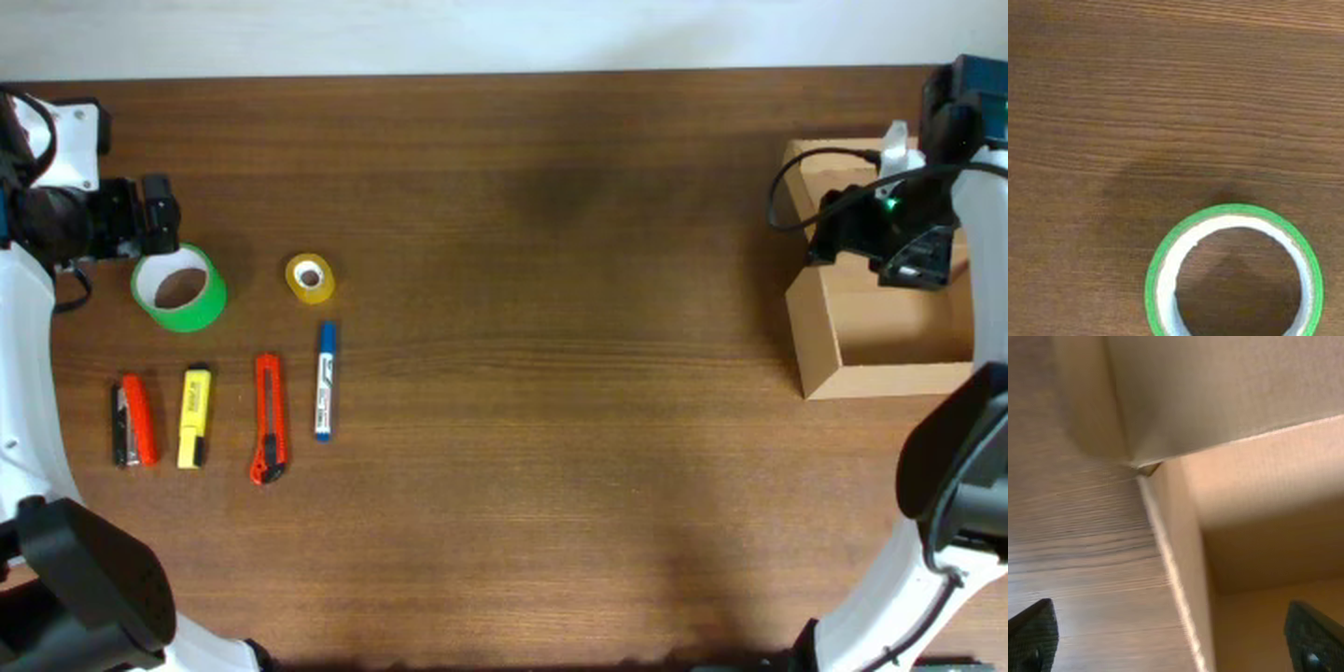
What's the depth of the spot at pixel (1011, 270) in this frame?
The estimated depth of the spot at pixel (1011, 270) from the camera is 330 mm.

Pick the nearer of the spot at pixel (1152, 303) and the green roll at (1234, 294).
Between the spot at pixel (1152, 303) and the green roll at (1234, 294), the lens is nearest to the spot at pixel (1152, 303).

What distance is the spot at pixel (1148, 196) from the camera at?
The photo places the spot at pixel (1148, 196) at a depth of 326 mm.

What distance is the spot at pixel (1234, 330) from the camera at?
Measured from the camera, the spot at pixel (1234, 330) is 297 mm away.

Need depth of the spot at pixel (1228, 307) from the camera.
The photo places the spot at pixel (1228, 307) at a depth of 301 mm.

